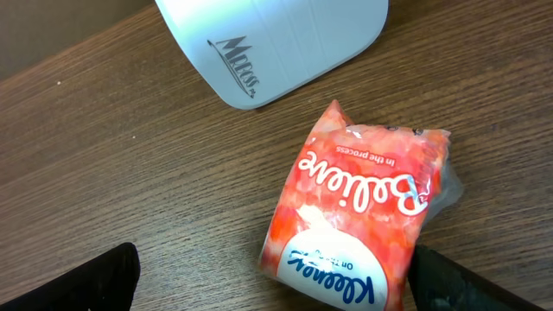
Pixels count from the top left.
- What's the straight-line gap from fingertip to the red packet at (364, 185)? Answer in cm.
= 3.9
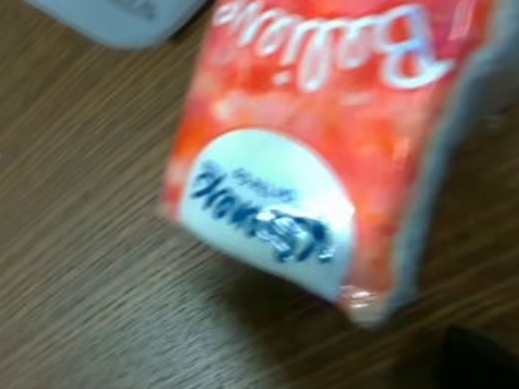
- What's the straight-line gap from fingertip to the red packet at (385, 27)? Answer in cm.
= 6.6
